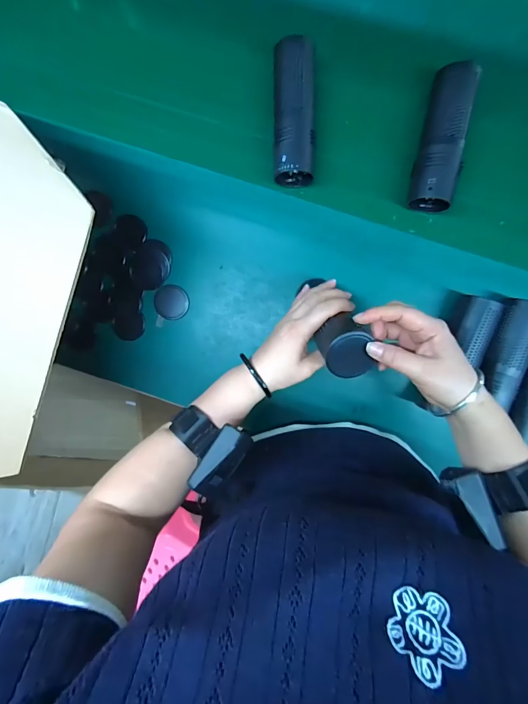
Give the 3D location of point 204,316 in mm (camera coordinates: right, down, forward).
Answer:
(-90, -54, 515)

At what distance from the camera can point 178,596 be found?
17.4 centimetres

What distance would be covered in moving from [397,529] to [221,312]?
37.8cm

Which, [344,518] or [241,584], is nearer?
[241,584]

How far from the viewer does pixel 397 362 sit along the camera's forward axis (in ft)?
1.03

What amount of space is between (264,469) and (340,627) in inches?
7.83

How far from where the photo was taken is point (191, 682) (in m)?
0.14

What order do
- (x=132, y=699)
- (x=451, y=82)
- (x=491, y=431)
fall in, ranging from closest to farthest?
(x=132, y=699) → (x=491, y=431) → (x=451, y=82)

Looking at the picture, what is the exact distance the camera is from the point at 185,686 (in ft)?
0.46

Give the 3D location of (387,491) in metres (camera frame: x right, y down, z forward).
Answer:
(0.105, 0.118, 0.287)

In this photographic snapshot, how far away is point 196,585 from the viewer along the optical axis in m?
0.18

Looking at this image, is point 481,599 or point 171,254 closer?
point 481,599

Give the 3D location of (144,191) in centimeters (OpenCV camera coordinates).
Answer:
(-17.3, -23.3, 49.1)

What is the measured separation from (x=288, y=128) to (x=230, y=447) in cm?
40.3

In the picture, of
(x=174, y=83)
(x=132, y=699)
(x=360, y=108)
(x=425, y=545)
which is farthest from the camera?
(x=174, y=83)

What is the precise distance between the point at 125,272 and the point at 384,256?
1.259ft

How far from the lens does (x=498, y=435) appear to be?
1.017 feet

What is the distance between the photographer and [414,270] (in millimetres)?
494

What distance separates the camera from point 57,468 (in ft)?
3.70

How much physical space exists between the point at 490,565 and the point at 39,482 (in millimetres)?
1275

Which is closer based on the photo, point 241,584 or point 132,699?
point 132,699

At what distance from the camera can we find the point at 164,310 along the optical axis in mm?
516

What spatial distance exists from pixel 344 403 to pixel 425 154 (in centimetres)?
35.2
